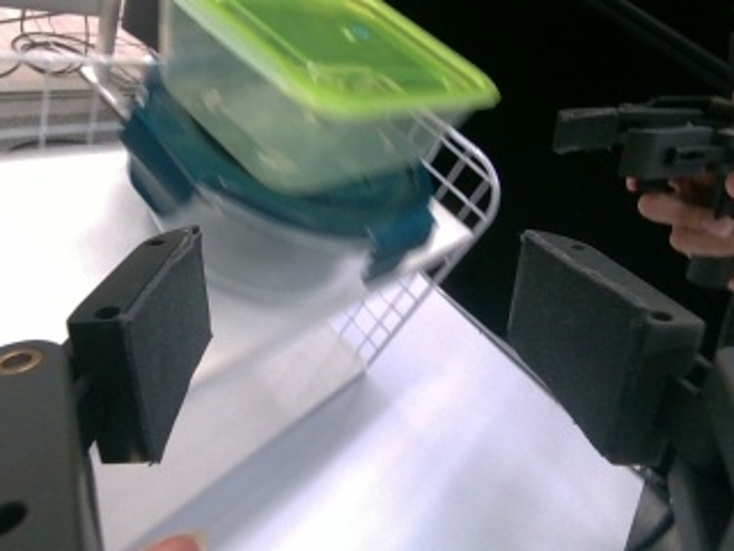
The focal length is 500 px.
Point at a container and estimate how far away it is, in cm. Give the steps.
Position in the image: (290, 244)
Endpoints: (130, 162), (404, 254)
Size in pixels = sqrt((404 - 130)^2 + (254 - 162)^2) = 289 px
Real size: about 12.5 cm
Depth = focal length * real size / size in pixels = 500 * 12.5 / 289 = 21.6 cm
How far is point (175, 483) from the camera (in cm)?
35.4
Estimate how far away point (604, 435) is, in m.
0.083
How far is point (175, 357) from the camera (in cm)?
9.2
